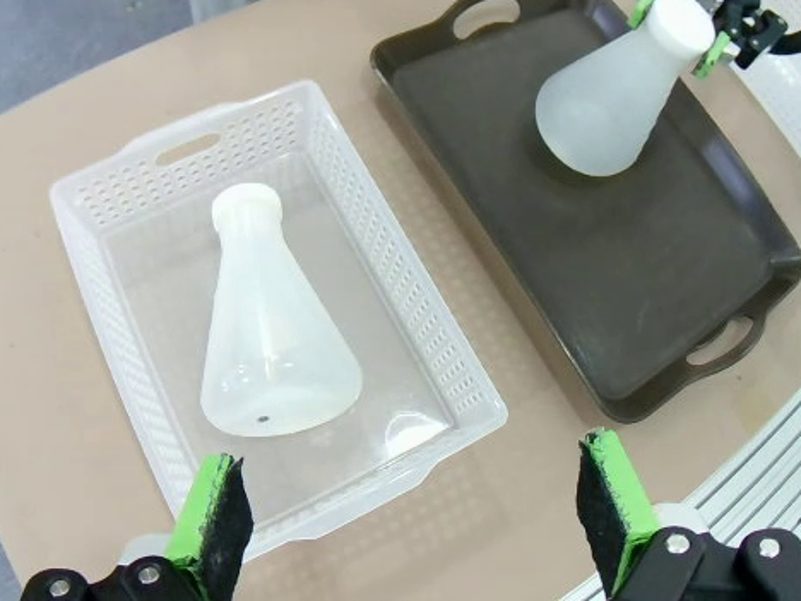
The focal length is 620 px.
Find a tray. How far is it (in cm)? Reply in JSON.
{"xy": [132, 214], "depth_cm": 46.5}
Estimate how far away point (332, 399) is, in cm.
38.3
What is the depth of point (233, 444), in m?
0.429
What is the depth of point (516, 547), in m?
0.427
